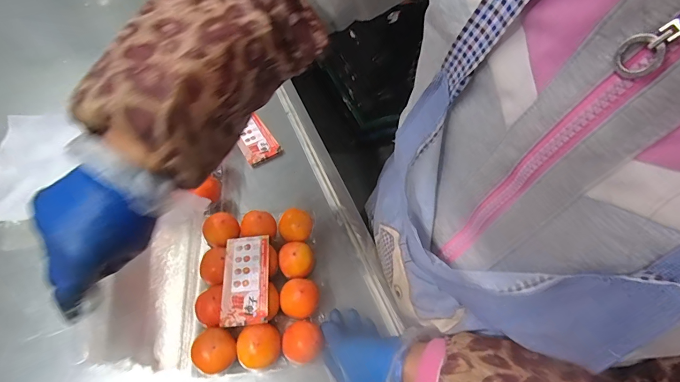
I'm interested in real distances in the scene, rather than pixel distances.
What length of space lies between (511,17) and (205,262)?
389 mm

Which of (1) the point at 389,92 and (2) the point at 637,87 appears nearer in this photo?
(2) the point at 637,87

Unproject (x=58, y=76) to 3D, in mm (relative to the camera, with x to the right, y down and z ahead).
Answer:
(-908, -370, 1185)

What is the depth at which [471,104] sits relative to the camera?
0.221 meters

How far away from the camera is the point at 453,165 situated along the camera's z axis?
242 mm

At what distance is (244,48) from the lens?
27.8cm

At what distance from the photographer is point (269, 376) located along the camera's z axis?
41.2cm

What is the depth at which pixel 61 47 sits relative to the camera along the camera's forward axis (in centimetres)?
112.8

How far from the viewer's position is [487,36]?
19.7 cm

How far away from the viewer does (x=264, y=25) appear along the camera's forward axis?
0.292m

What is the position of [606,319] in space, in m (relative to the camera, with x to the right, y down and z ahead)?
(0.139, 0.067, 0.192)

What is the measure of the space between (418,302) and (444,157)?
0.565ft

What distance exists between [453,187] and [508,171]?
0.156ft

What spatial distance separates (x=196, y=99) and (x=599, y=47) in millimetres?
236

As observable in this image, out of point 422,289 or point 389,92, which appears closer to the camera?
point 422,289

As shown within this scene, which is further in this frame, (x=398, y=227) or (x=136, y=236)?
(x=398, y=227)

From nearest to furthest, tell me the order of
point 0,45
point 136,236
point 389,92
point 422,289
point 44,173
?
point 136,236 < point 422,289 < point 44,173 < point 0,45 < point 389,92

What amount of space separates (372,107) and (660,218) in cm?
130.7

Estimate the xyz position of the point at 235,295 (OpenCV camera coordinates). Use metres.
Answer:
(-0.114, 0.114, 0.400)

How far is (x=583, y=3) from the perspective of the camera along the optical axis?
0.156 meters

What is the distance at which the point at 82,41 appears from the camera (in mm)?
1158

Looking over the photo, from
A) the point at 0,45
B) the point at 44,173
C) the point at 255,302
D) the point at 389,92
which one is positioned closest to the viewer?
the point at 255,302

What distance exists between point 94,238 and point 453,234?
0.249 meters
